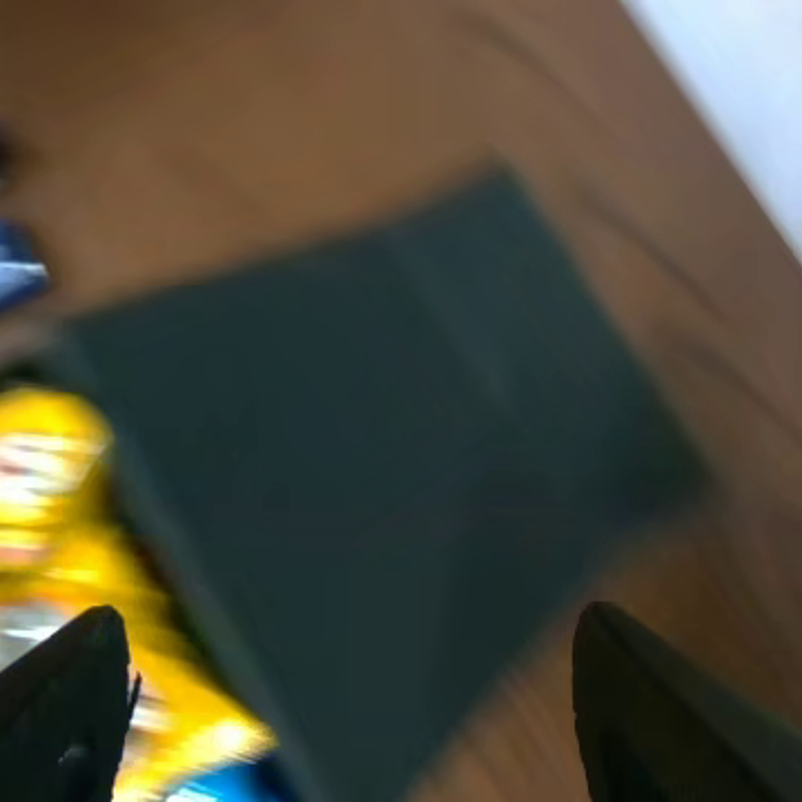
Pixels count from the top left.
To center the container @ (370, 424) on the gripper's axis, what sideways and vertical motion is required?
Right: 1.1 centimeters and down: 6.2 centimeters.
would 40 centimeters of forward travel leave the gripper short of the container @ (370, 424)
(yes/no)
No.
